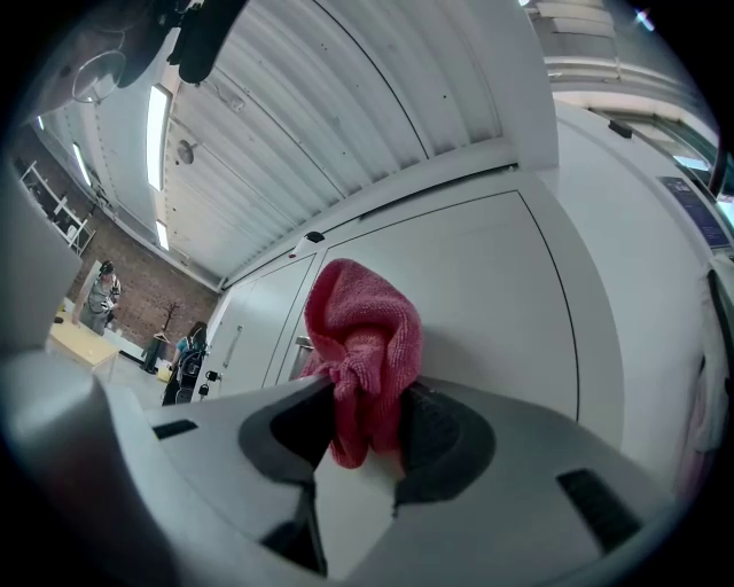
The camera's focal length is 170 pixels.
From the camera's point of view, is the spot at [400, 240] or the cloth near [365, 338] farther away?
The spot at [400, 240] sits farther back.
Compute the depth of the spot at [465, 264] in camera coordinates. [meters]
Roughly 0.126 m.
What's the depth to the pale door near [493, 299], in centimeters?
The pale door near [493, 299] sits about 10.1 cm away.
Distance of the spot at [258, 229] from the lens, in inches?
The camera is 74.2 in from the spot at [258, 229].
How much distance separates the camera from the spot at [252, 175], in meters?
Close to 1.225 m.
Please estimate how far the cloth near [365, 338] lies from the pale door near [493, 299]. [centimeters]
Roughly 8.9 cm in a straight line.
